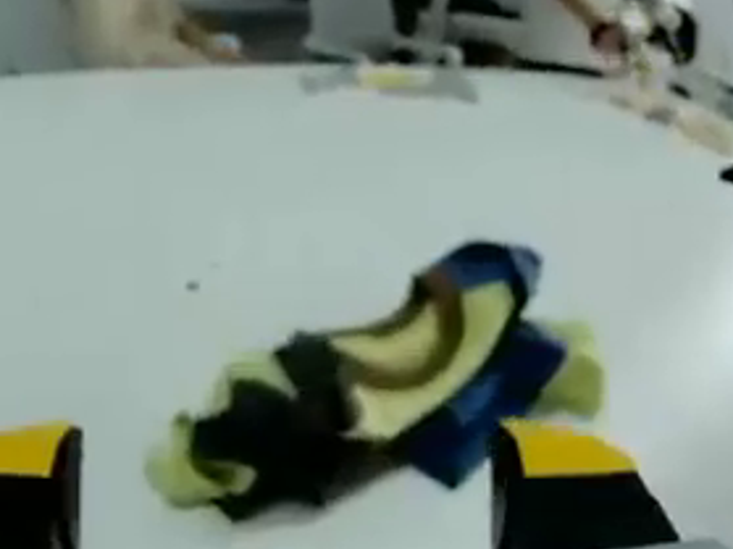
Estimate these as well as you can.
<question>What depth would a depth sensor at the camera report for the spot at (710, 277)? Reply in plain English.</question>
<answer>From the lens, the spot at (710, 277) is about 62.5 centimetres away.</answer>
<question>What's the z-distance of the large white table at pixel (38, 214) from the camera? Reply in plain English.</question>
<answer>The distance between the camera and the large white table at pixel (38, 214) comes out to 46.1 centimetres.</answer>
<question>What depth does the camera see the spot at (88, 14) at? Reply in plain English.</question>
<answer>The distance between the camera and the spot at (88, 14) comes out to 99.0 centimetres.</answer>
<question>Need the farther of the spot at (237, 56) and the spot at (484, 74) from the camera. Reply in plain English.</question>
<answer>Given the spot at (237, 56) and the spot at (484, 74), the farther one from the lens is the spot at (237, 56).</answer>
<question>Has the spot at (109, 300) got more than 30 centimetres of space between it and the camera? (Y/N)</question>
<answer>Y</answer>
